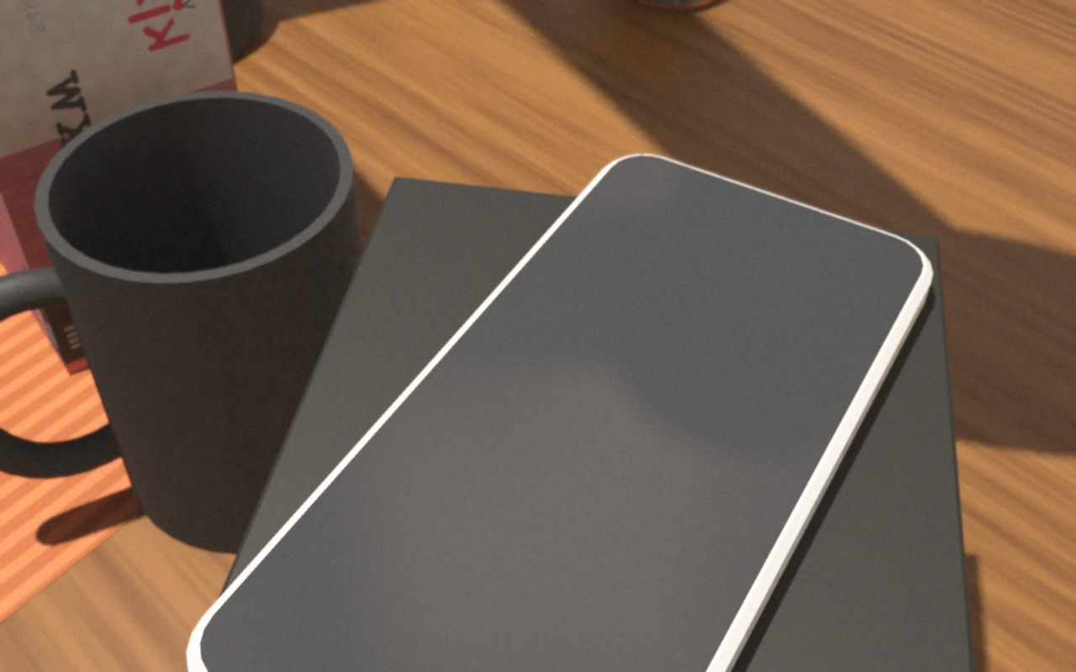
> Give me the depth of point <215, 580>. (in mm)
Approximately 337mm.
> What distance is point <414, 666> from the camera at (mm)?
Approximately 176mm.
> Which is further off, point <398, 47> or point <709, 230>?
Point <398, 47>.
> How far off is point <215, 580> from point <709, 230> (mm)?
Approximately 174mm.
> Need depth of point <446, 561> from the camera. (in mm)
Approximately 189mm.
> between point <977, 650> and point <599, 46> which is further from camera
Point <599, 46>.
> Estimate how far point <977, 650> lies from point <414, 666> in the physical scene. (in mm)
Approximately 199mm.
